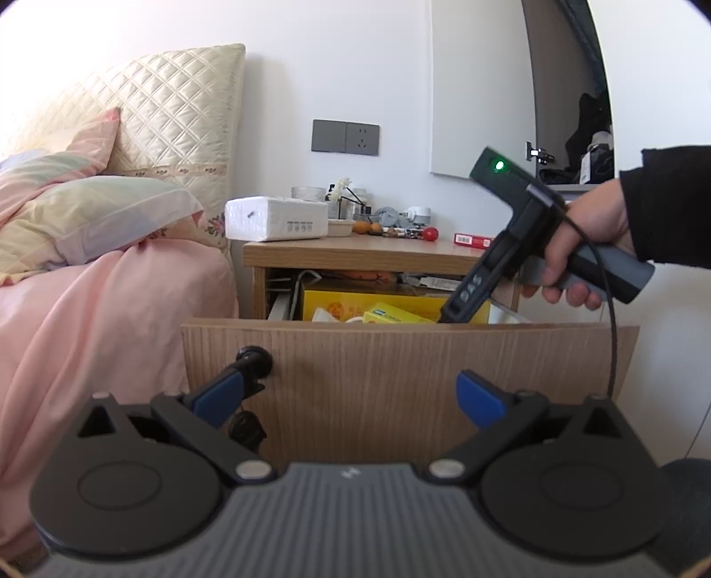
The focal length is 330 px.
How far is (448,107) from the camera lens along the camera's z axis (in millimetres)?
763

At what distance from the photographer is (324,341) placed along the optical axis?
0.196 metres

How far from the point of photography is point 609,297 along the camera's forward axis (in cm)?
19.5

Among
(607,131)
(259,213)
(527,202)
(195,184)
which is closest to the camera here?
(527,202)

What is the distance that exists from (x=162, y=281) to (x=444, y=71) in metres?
0.864

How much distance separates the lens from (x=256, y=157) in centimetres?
74.5

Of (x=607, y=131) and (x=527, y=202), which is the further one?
(x=607, y=131)

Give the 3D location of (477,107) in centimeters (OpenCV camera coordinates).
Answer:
(34.8, -52.9, 76.9)

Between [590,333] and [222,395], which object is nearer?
[222,395]

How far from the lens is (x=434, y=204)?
0.848m

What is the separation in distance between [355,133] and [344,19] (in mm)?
365

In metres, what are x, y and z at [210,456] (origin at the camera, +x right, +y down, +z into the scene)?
(-0.032, 0.036, 0.062)

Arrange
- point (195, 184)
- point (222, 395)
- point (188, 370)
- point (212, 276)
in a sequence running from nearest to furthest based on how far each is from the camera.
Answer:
point (222, 395)
point (188, 370)
point (212, 276)
point (195, 184)

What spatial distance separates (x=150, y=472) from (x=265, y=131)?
83.5cm

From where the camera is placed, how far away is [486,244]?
0.548 m

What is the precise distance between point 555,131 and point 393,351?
103.3 cm

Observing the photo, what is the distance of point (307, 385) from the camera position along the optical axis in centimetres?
20.2

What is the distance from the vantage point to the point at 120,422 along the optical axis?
2.58 inches

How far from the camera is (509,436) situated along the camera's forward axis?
2.69 inches

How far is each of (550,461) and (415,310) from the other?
379mm

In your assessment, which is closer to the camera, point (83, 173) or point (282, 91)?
point (83, 173)

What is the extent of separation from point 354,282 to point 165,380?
0.280 metres

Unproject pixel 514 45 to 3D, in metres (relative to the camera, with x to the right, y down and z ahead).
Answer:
(0.511, -0.791, 0.720)
